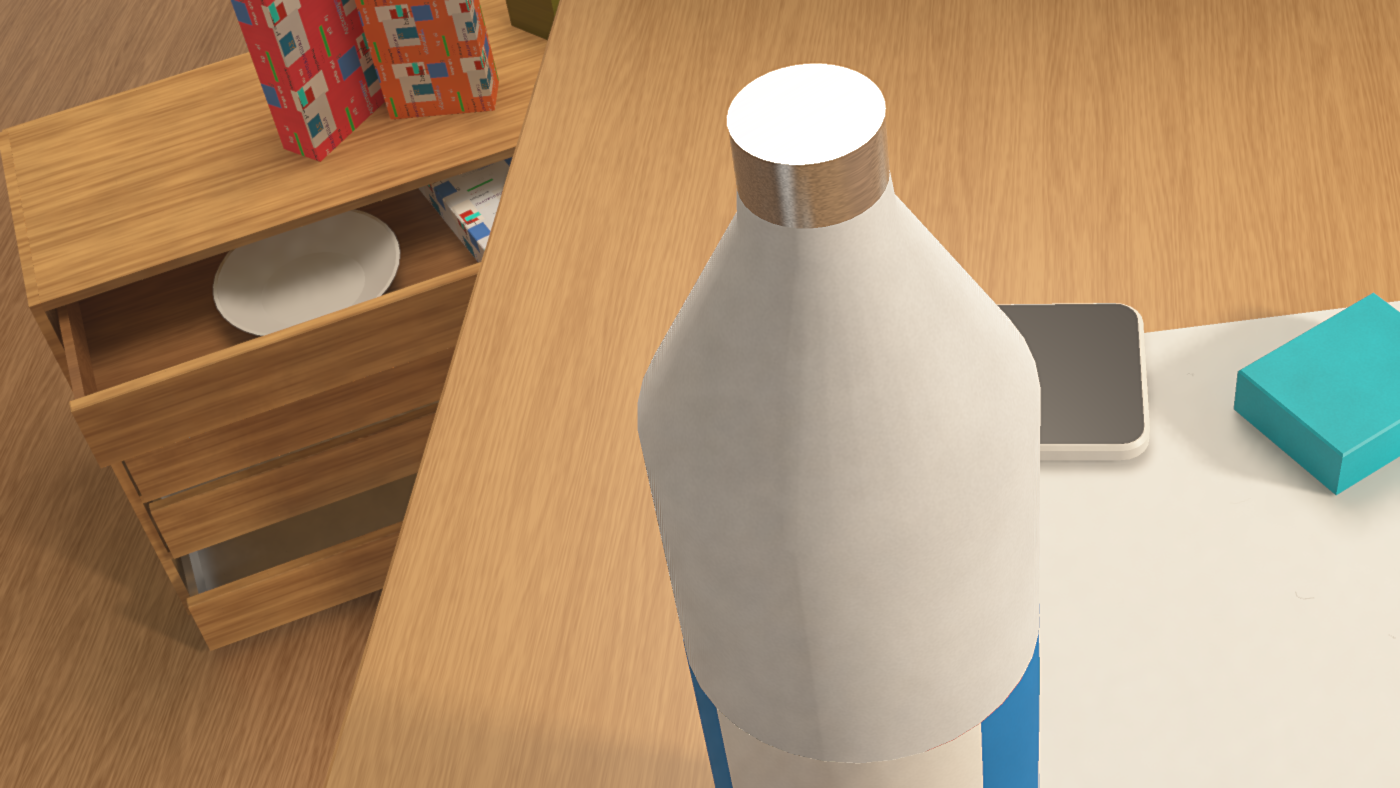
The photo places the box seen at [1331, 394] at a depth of 68.7 cm.
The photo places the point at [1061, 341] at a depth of 73.9 cm.
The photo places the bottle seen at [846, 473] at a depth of 39.1 cm.
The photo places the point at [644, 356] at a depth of 77.3 cm.
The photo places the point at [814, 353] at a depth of 38.3 cm.
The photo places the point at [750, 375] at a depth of 39.0 cm.
